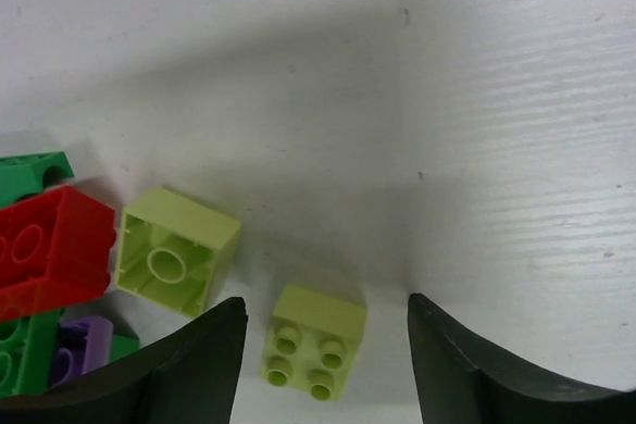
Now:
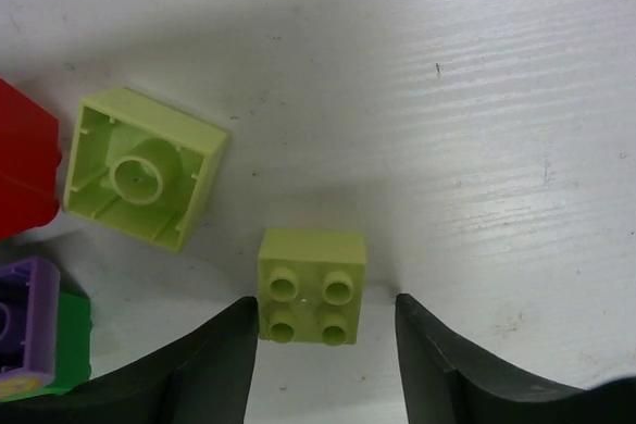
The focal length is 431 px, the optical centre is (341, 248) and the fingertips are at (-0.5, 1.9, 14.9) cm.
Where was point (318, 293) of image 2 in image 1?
[314, 356]
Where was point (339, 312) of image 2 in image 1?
[329, 375]
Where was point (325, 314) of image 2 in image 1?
[316, 374]
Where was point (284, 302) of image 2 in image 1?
[285, 357]
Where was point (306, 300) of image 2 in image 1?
[302, 358]
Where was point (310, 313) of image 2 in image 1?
[304, 370]
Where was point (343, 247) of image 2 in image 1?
[341, 321]
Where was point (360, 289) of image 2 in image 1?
[350, 360]
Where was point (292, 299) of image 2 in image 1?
[292, 355]
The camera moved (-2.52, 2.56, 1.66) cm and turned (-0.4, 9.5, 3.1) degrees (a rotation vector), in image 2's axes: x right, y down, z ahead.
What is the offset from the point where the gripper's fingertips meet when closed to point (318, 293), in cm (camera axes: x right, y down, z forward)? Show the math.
Same point in image 1: (314, 356)
Lens distortion: small
With the camera's turn undone = (314, 356) rotated by (0.4, -9.5, -3.1) degrees = (247, 359)
Shift in x = 247 - 318 = -71 px
Pixels from centre = 247 - 341 = -94 px
Depth = (focal length * move right - pixels from centre * move ahead) / shift = (431 * (-2.52) - (-94) * 1.66) / (-71) = (-1086.12 - (-156.04)) / (-71) = -930.08 / (-71) = 13.1 cm
Right of the camera = (x - centre x) * depth / focal length = (318 - 341) * 13.1 / 431 = -0.7 cm
Down from the camera = (y - centre y) * depth / focal length = (293 - 248) * 13.1 / 431 = 1.4 cm
Offset = (right, down, depth) - fingertips = (-0.7, 1.4, 13.1) - (-0.5, 1.9, 14.9) = (-0.2, -0.5, -1.8) cm
Is that point where the fingertips would close? maybe
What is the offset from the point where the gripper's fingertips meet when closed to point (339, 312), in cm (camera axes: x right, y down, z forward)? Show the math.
Same point in image 1: (329, 375)
Lens distortion: small
With the camera's turn undone = (329, 375) rotated by (0.4, -9.5, -3.1) degrees = (264, 376)
Shift in x = 264 - 339 = -75 px
Pixels from centre = 264 - 341 = -77 px
Depth = (focal length * move right - pixels from centre * move ahead) / shift = (431 * (-2.52) - (-77) * 1.66) / (-75) = (-1086.12 - (-127.82)) / (-75) = -958.3 / (-75) = 12.8 cm
Right of the camera = (x - centre x) * depth / focal length = (339 - 341) * 12.8 / 431 = -0.1 cm
Down from the camera = (y - centre y) * depth / focal length = (312 - 248) * 12.8 / 431 = 1.9 cm
Offset = (right, down, depth) - fingertips = (-0.1, 1.9, 12.8) - (-0.5, 1.9, 14.9) = (0.4, 0.0, -2.1) cm
Is that point where the fingertips would close? maybe
